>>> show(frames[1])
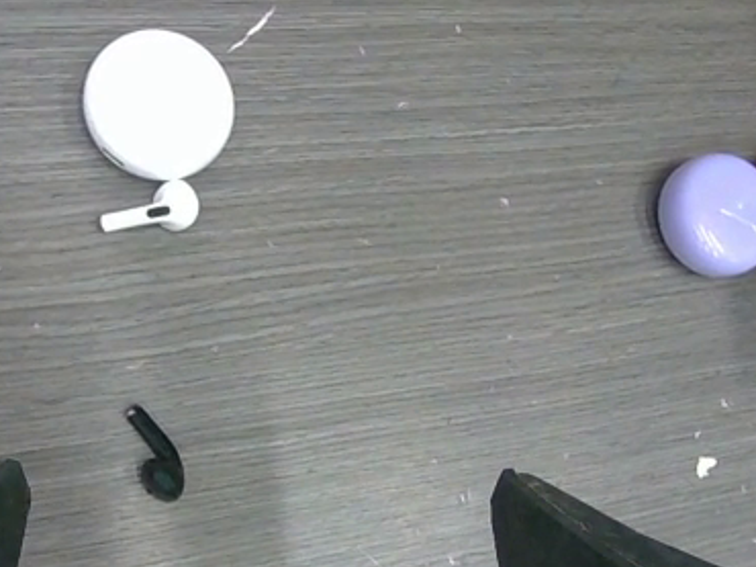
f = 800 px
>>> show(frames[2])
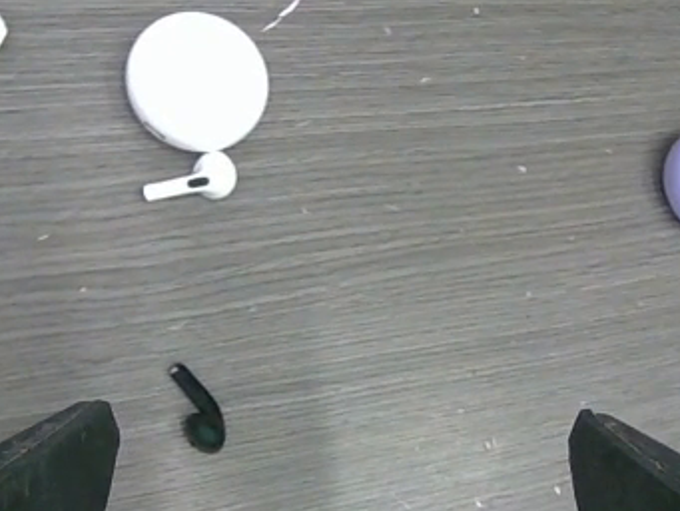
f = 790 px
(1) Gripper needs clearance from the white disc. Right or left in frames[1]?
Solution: Right
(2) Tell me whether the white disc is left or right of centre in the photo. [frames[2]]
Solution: Left
